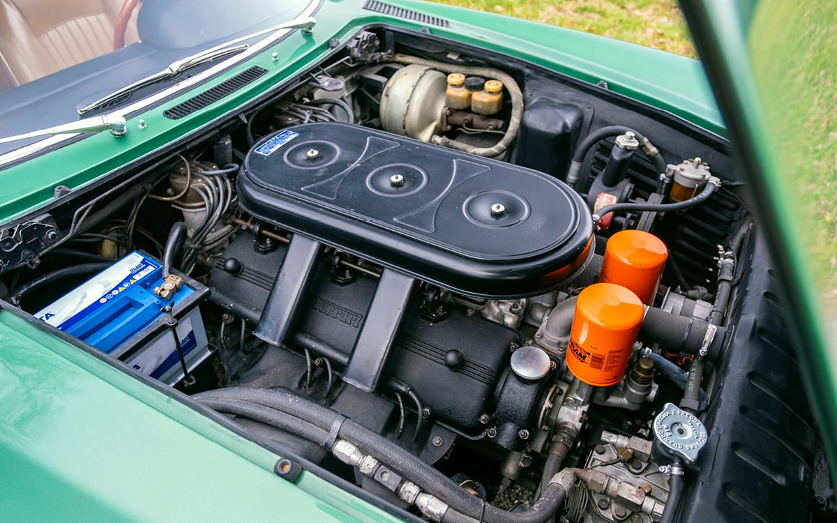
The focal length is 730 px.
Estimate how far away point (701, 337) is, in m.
1.073
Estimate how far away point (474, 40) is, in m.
1.678
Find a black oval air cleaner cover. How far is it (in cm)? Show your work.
Pixel: (421, 208)
Opposite edges: (245, 164), (591, 250)
Span in the image = sqrt((591 - 245)^2 + (250 - 164)^2) = 357 px
True span: about 56.0 cm
Distance = focal length * true span / span in the image = 730 * 56.0 / 357 = 114.5 cm
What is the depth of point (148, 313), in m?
1.138
